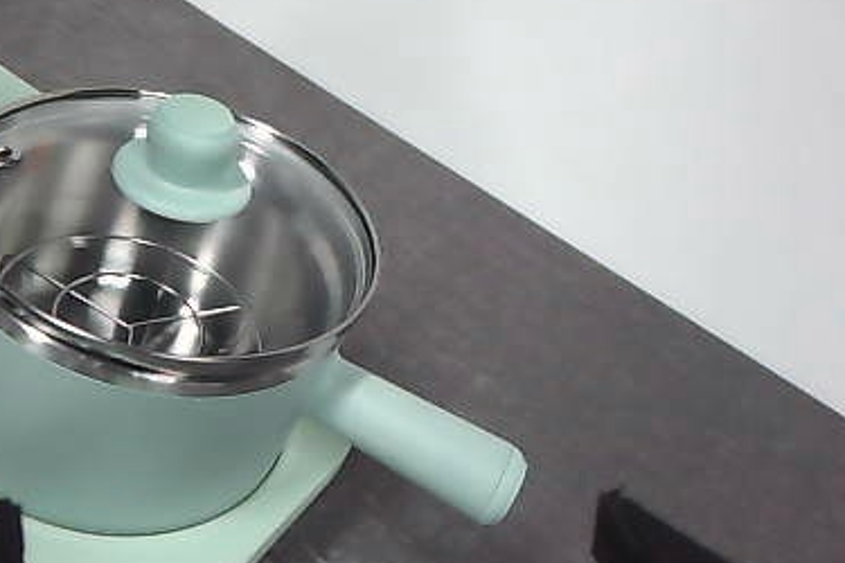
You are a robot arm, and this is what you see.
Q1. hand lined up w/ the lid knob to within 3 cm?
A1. no

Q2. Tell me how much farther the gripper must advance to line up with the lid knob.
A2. 22.9 cm

